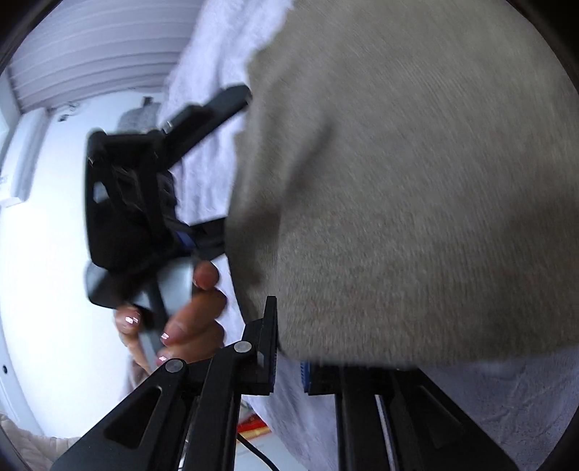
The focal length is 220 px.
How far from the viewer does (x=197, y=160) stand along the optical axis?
561mm

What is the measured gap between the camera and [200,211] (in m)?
0.564

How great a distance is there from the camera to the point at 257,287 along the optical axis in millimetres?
187

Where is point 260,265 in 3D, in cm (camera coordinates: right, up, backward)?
(-1.9, -1.5, -18.5)

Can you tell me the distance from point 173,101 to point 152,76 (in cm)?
110.1

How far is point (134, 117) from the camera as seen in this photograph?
4.008 feet

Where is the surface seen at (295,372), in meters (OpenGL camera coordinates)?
(0.014, -0.141, -0.221)

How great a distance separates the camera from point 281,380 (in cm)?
25.2

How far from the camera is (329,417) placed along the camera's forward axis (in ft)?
0.548

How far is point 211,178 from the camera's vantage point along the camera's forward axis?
0.458 meters

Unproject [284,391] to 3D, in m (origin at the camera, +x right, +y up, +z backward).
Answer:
(0.001, -0.189, -0.248)

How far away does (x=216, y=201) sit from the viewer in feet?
1.412

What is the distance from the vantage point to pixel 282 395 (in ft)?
0.838
